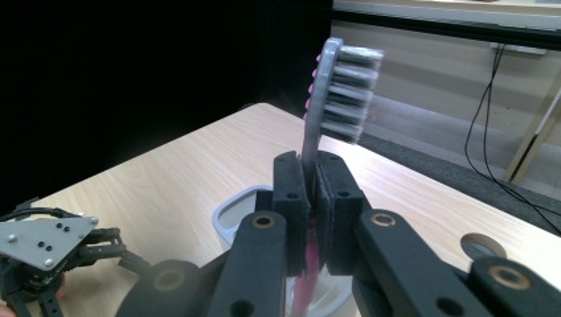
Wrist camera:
estimated depth of the container at 232,214:
12.0 in
the point at 171,127 z distance from camera:
44.7 in
depth at the toothbrush at 311,165:
3.8 in
depth to the point at 500,185:
55.1 in
the point at 222,151 behind the point at 384,180 (depth):
4.1 in
sensor-to-point at 506,16 distance:
41.7 in
